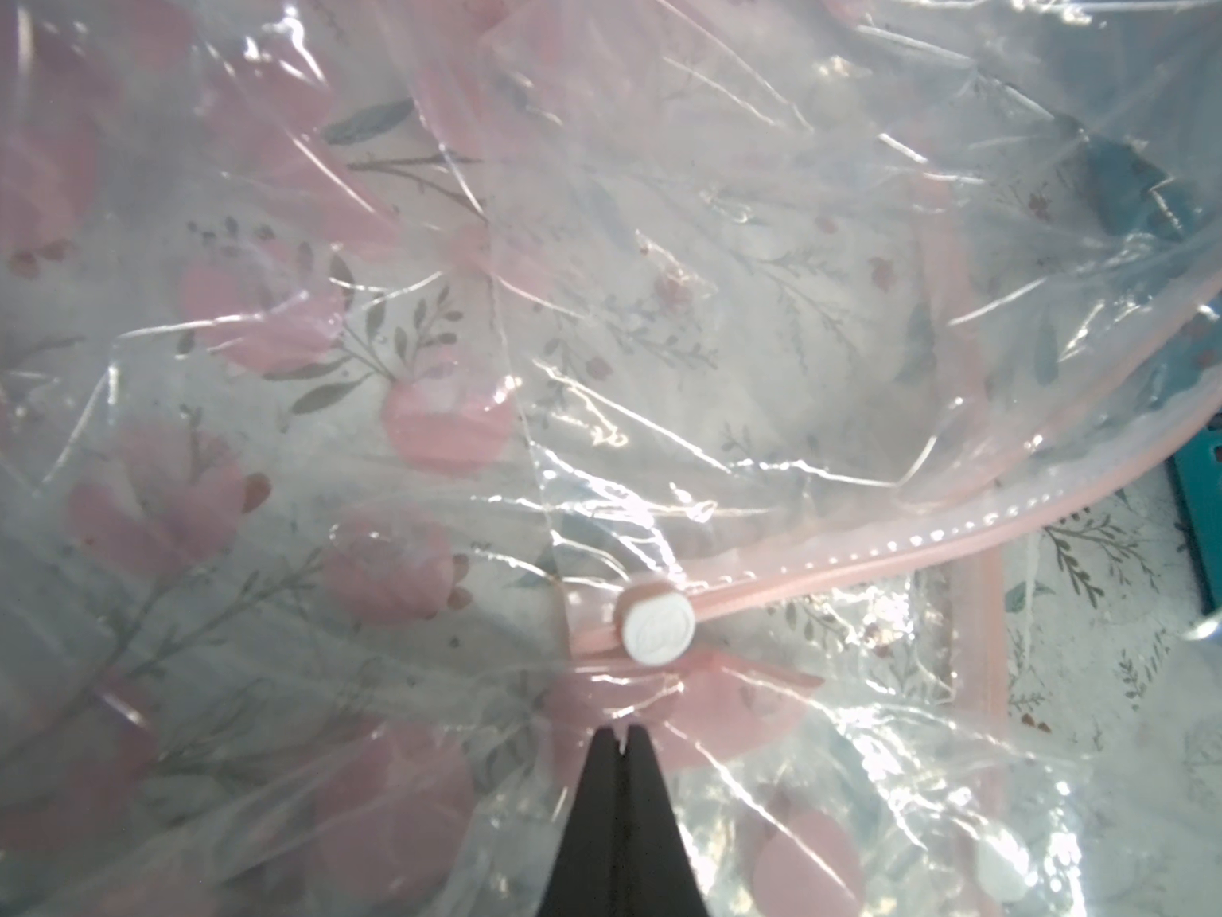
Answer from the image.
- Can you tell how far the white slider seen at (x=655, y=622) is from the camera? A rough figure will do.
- 0.11 meters
